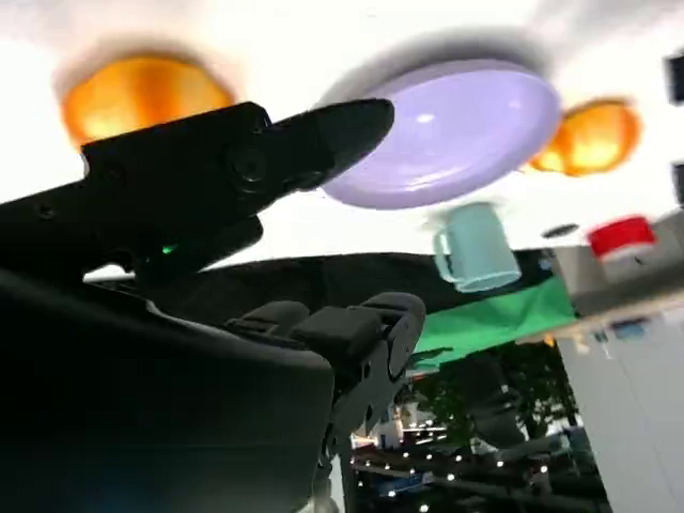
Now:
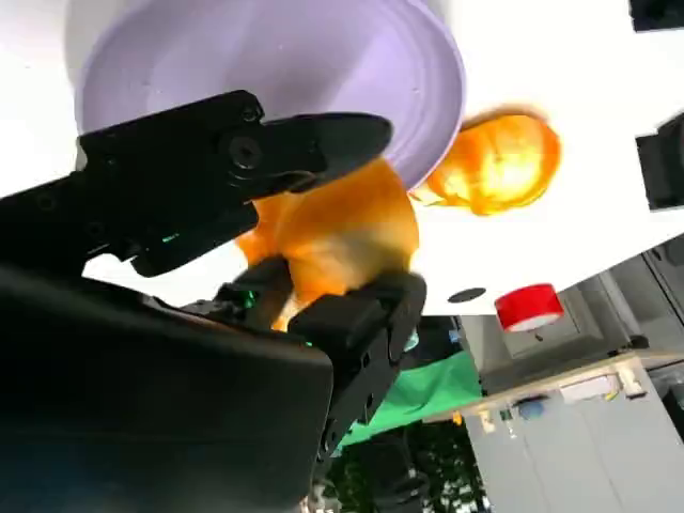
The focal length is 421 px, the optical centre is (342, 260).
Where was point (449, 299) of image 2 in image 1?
[542, 234]
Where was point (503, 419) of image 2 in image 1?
[599, 341]
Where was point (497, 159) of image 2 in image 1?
[584, 141]
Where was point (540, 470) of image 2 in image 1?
[636, 390]
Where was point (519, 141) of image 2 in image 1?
[602, 125]
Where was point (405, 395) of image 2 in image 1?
[498, 317]
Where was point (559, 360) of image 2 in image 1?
[661, 283]
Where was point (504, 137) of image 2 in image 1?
[590, 123]
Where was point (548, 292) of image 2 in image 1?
[640, 224]
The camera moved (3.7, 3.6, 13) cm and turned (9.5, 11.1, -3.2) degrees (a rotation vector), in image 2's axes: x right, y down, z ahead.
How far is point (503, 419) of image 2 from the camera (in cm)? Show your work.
In image 1: (599, 341)
Lens distortion: small
Corrected for the turn = (599, 341) rotated by (-9.5, -11.1, 3.2) degrees = (500, 417)
Shift in x = 500 - 503 = -3 px, too small to triangulate
Depth by eye ~ 242.3 cm
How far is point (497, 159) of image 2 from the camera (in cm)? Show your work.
In image 1: (584, 141)
Lens distortion: small
Corrected for the turn = (584, 141) rotated by (-9.5, -11.1, 3.2) degrees = (484, 230)
Shift in y = 230 - 159 = 71 px
Pixels from centre = 230 - 260 = -30 px
Depth = (focal length * move down - pixels from centre * move ahead) / shift = (421 * 3.6 - (-30) * 13) / 71 = (1515.6 - (-390)) / 71 = 1905.6 / 71 = 26.8 cm
